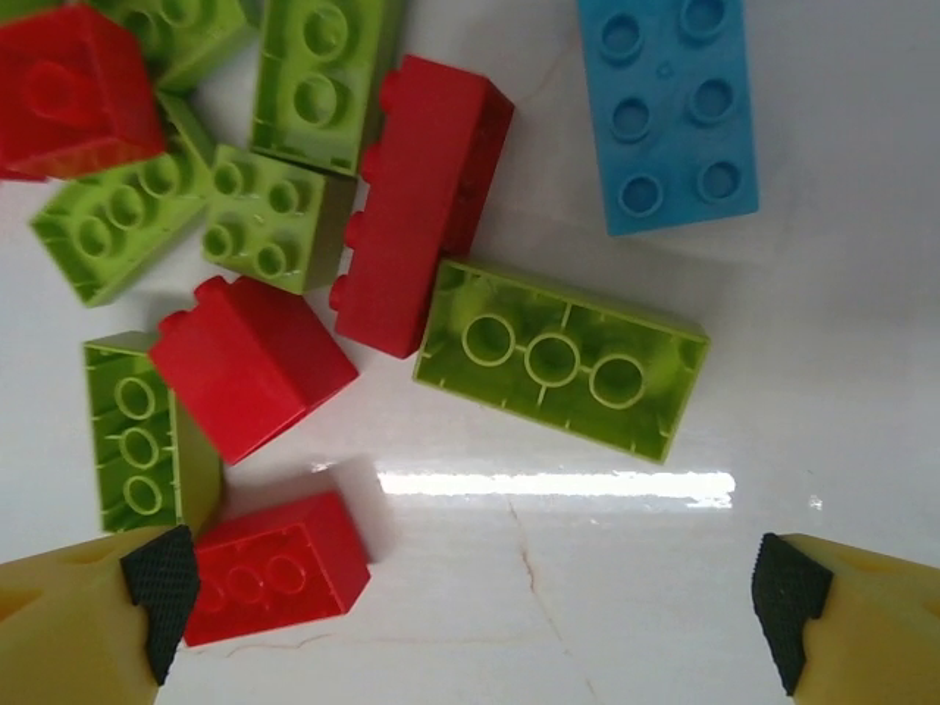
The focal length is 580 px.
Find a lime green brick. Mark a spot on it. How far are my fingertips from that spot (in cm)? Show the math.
Where the fingertips would meet: pixel (475, 559), depth ≈ 9.4 cm
Lime green brick: pixel (602, 370), depth ≈ 13.7 cm
Forward = object depth − fingertip depth = 13.7 − 9.4 = 4.3 cm
Right of the fingertips ≈ 3.1 cm
Down from the fingertips ≈ -2.9 cm
Straight-line distance = √(forward² + right² + down²) = √(4.3² + 3.1² + (-2.9)²) = 6.0 cm
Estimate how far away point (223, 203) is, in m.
0.151
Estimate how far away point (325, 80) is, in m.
0.141
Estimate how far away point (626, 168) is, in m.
0.125
